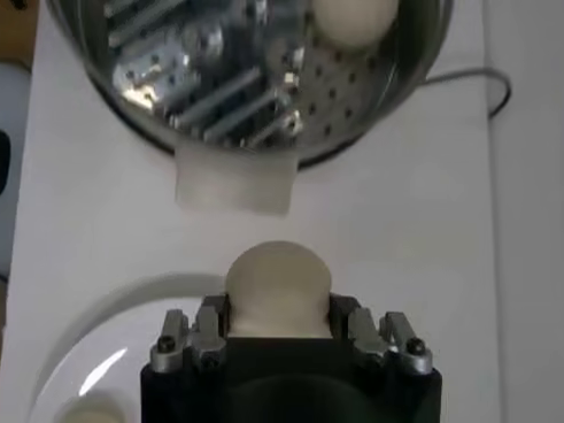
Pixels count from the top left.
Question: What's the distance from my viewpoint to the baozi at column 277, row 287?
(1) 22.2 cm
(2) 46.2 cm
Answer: 1

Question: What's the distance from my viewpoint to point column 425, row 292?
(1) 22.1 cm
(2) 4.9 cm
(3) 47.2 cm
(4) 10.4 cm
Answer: 3

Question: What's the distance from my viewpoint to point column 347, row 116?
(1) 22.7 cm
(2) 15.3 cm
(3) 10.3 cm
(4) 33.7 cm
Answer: 4

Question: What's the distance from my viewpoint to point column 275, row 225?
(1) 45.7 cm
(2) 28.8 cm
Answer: 1

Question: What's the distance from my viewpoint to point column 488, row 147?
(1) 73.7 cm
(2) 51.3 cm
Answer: 2

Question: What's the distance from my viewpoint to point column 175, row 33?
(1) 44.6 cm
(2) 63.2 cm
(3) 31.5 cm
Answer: 3

